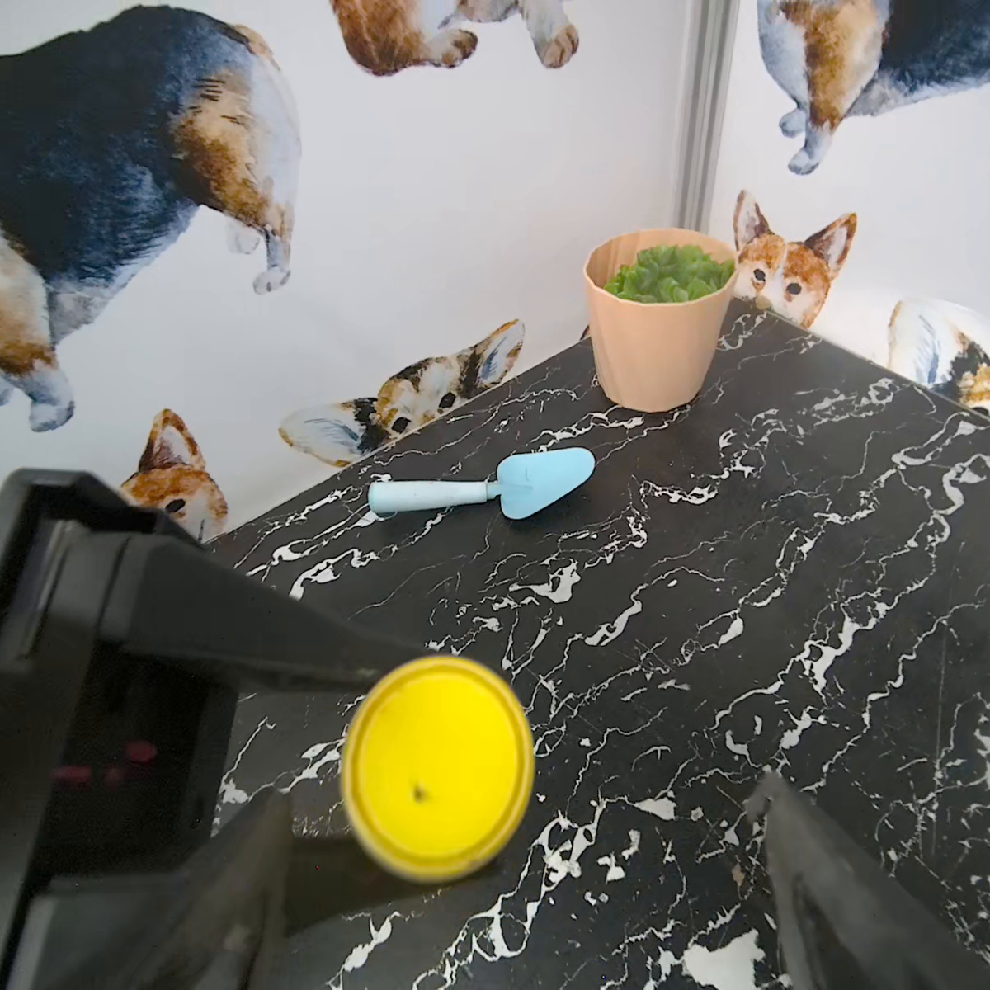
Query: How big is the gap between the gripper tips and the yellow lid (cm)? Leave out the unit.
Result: 2
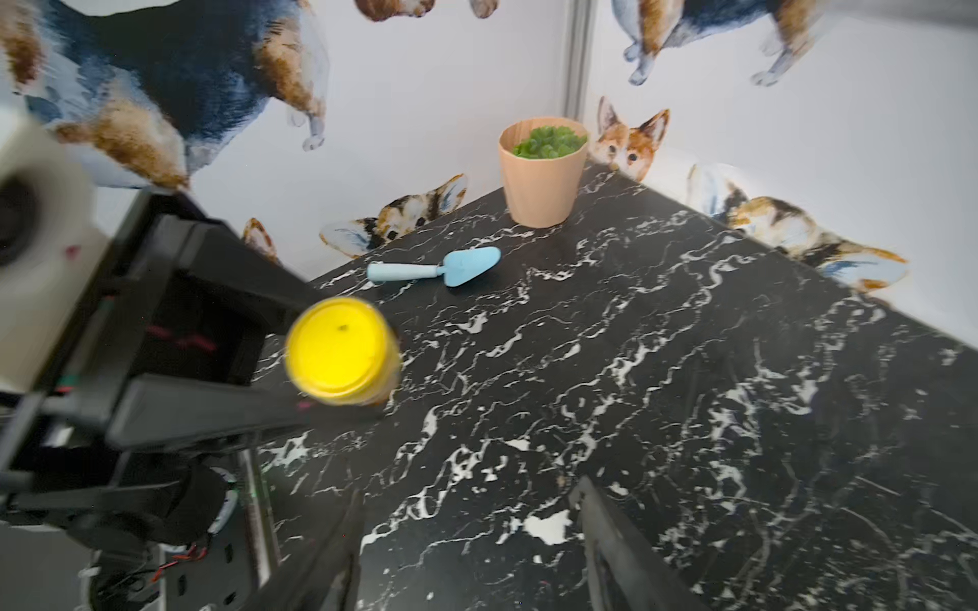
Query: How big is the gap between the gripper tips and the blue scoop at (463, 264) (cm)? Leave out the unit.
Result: 43
